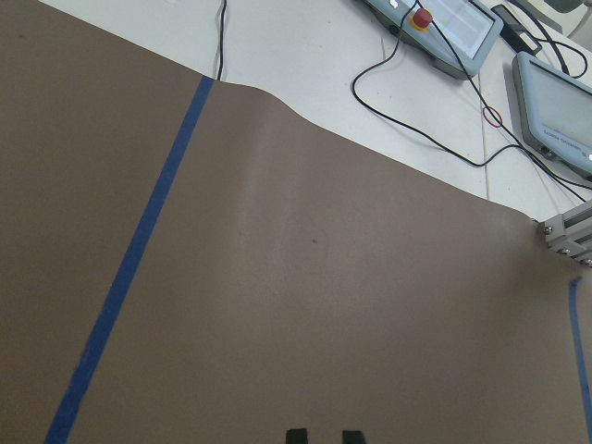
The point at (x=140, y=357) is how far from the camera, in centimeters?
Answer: 25.3 centimeters
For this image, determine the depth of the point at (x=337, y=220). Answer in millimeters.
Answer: 356 millimeters
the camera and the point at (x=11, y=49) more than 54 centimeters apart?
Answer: no
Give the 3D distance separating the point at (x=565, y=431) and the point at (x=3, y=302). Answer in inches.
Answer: 16.7 inches
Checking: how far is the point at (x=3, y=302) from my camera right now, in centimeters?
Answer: 23.7 centimeters
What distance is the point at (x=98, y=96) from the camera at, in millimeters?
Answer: 317 millimeters
